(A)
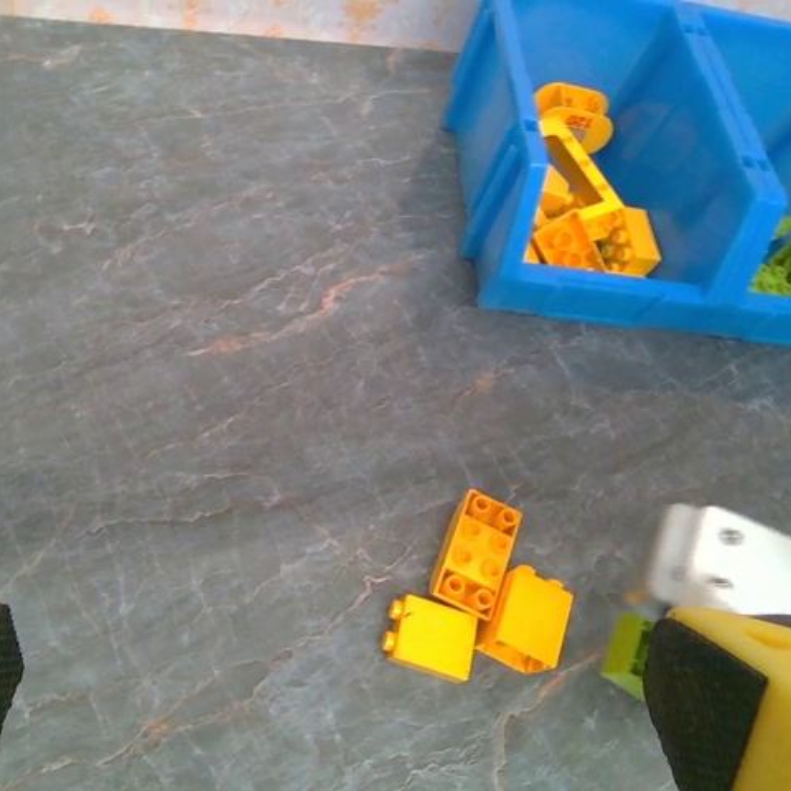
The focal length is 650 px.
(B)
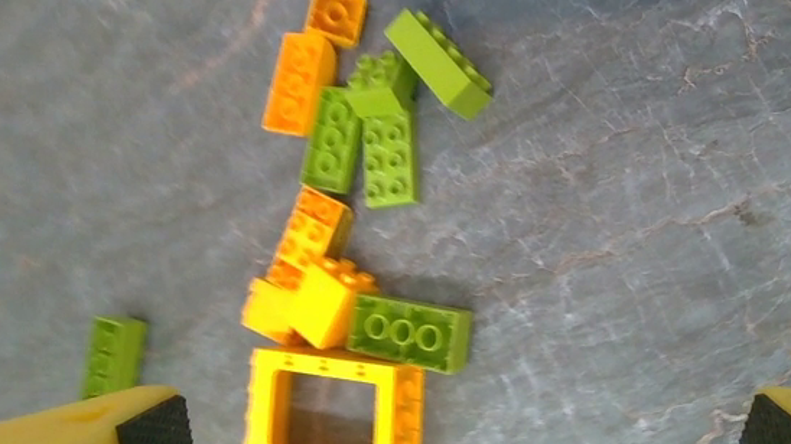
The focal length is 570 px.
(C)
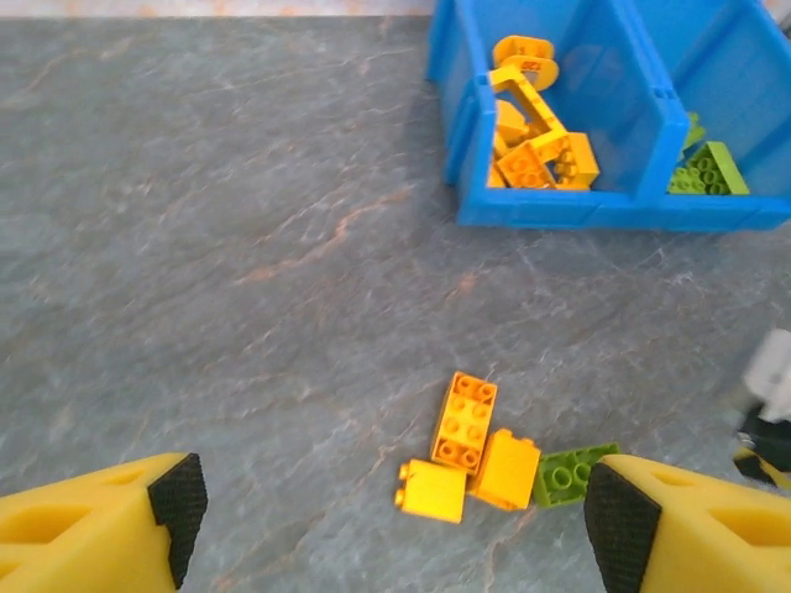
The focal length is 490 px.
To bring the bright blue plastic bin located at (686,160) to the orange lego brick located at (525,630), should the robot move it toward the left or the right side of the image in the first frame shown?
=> Left.
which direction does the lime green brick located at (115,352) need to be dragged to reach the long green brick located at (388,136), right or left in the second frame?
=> Right.
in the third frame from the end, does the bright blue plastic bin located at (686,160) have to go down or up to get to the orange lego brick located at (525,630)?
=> Down.
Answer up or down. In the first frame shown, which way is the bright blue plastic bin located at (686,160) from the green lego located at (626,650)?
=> Up.
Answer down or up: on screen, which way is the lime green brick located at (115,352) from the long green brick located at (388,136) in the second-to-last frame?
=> Down.
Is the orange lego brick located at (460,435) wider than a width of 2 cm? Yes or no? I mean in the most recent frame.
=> Yes.
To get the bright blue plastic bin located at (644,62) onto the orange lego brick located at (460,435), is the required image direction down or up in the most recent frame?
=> Down.
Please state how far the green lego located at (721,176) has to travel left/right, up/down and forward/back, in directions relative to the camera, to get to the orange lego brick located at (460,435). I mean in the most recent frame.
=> 26.9 cm to the left, then 20.9 cm down, then 13.4 cm back.
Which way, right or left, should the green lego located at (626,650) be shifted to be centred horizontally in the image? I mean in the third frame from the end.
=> Left.
